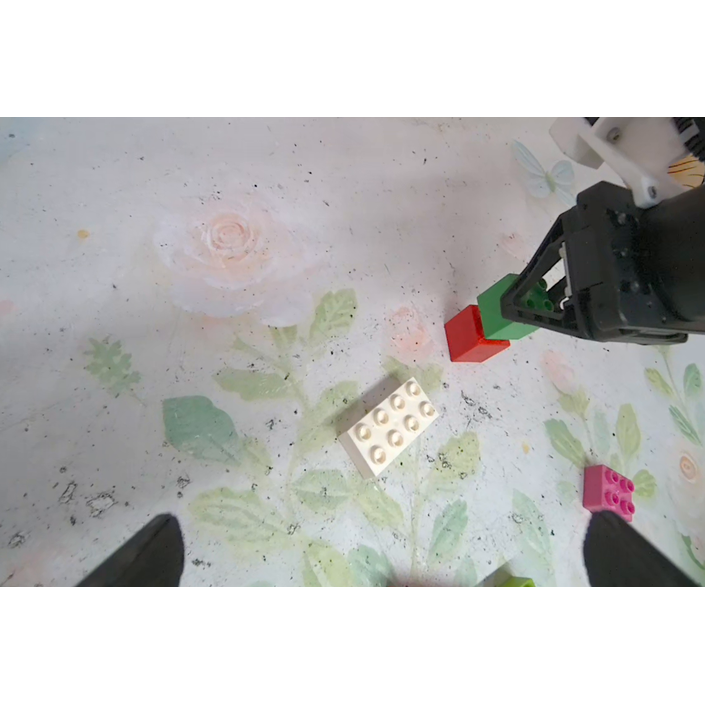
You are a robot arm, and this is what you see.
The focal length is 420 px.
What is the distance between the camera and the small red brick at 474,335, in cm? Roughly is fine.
31 cm or so.
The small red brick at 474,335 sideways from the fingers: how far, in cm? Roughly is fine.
6 cm right.
